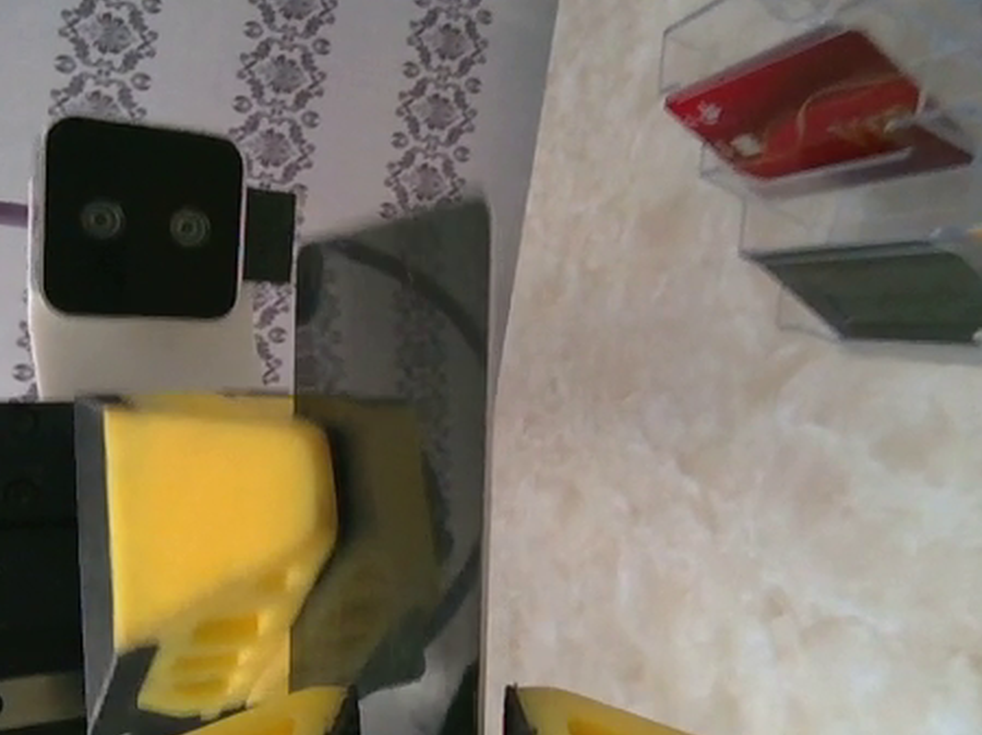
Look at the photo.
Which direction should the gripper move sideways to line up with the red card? right
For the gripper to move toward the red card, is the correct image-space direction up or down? up
